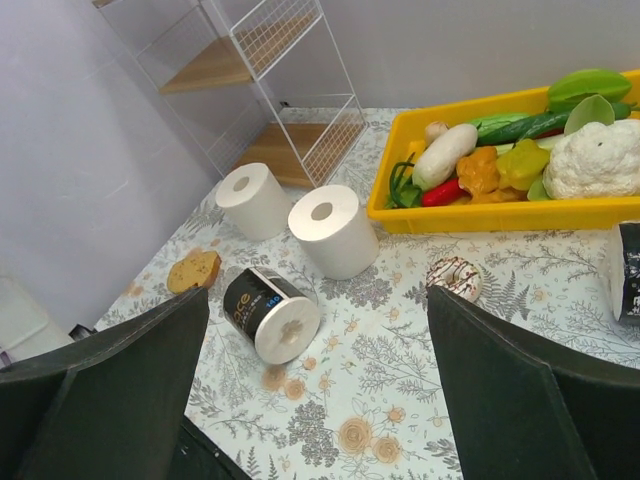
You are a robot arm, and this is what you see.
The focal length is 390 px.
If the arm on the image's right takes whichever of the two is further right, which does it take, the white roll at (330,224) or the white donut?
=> the white donut
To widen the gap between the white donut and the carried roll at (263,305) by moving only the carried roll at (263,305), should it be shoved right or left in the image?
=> left
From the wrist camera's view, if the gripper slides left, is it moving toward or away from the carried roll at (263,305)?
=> toward
